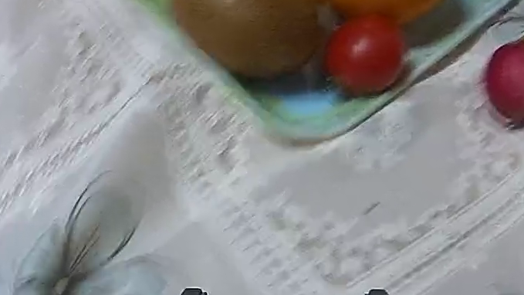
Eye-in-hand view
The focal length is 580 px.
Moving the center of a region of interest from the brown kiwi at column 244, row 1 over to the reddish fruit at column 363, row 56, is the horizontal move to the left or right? right
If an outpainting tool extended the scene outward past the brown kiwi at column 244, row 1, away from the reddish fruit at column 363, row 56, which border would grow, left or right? left
